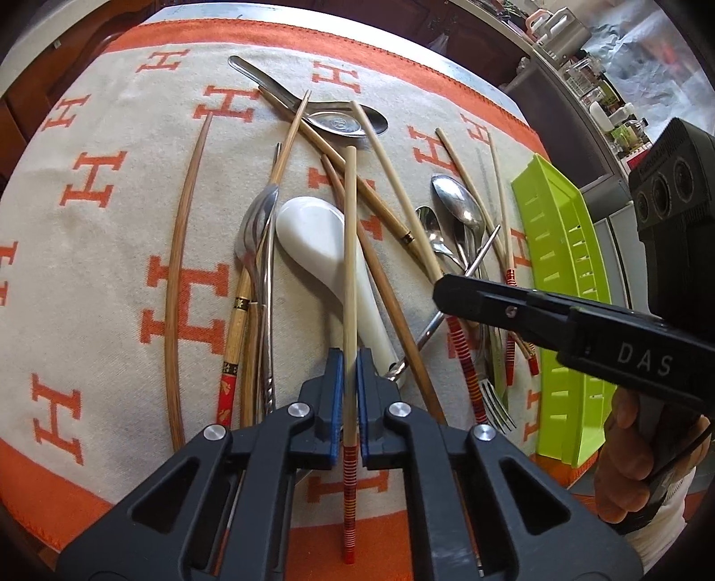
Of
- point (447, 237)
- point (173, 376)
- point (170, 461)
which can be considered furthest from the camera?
point (447, 237)

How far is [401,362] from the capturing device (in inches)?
5.63

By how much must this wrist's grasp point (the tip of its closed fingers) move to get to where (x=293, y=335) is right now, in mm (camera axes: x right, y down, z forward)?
(-28, -7, 2)

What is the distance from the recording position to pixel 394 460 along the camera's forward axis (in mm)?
66

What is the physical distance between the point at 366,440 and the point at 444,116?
0.298m

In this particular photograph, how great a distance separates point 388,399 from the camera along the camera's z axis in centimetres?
8.6

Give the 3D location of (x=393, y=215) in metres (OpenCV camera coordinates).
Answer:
(0.027, -0.041, 0.168)

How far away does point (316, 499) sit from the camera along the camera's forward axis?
10.9 cm

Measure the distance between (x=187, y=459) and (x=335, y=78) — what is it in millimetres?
280

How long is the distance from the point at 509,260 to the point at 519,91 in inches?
39.73

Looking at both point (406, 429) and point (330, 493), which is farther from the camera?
point (330, 493)

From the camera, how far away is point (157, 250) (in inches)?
4.63

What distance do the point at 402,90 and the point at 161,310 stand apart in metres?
0.286

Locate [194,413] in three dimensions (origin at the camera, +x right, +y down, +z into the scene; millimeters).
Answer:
(-73, 63, 103)

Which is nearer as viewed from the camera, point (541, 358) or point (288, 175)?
point (288, 175)

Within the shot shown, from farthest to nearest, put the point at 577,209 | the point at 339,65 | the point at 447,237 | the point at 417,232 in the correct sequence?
1. the point at 577,209
2. the point at 339,65
3. the point at 447,237
4. the point at 417,232

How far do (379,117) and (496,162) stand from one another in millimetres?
140

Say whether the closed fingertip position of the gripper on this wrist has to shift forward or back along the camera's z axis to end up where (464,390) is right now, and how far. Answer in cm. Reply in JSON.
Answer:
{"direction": "forward", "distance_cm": 2.6}

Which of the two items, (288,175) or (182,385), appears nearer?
(182,385)

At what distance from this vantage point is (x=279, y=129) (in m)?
0.165

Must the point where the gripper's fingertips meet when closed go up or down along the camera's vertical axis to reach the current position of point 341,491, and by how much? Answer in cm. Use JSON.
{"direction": "down", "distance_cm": 7.7}

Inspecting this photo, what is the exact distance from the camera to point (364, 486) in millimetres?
119

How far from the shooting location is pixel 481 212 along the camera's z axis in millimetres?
194

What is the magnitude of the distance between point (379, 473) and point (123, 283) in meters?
0.171

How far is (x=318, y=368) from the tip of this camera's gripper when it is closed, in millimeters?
18

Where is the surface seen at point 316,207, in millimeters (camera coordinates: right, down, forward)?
(-18, -40, 144)

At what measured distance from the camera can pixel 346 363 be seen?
0.112 m
